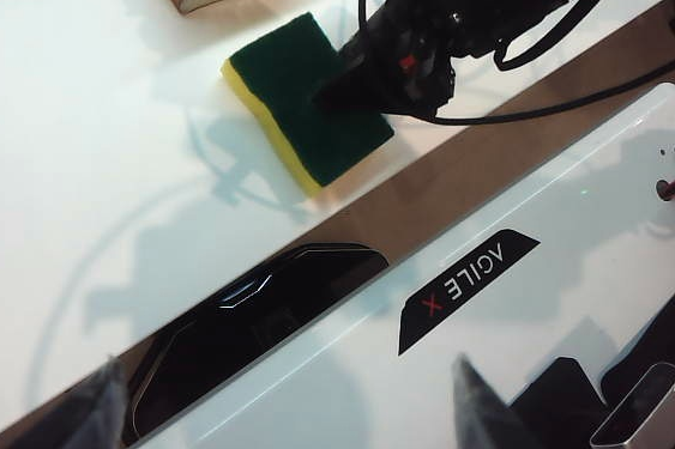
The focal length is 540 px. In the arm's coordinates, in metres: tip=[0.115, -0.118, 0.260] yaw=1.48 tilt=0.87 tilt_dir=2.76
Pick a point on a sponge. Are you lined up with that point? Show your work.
Sponge: at (278, 73)
Going straight down, the gripper lands at: (181, 349)
Gap right in the picture ≈ 0.038 m
Gap up in the picture ≈ 0.168 m
Picture right, in the arm's axes = (cos(yaw), sin(yaw)) = (cos(1.48), sin(1.48)) = (0.091, 0.996)
Picture up, in the arm's axes = (-sin(yaw), cos(yaw)) = (-0.996, 0.091)
Move = gap right × picture right + gap up × picture up = 0.038 × (0.091, 0.996) + 0.168 × (-0.996, 0.091) = (-0.164, 0.053) m
Target = tip + move = (0.115, -0.118) + (-0.164, 0.053) = (-0.049, -0.065) m
Length of the move = √((-0.164)² + 0.053²) = 0.172 m
Lined up (within 0.02 m)? 0.172 ≥ 0.02, so no
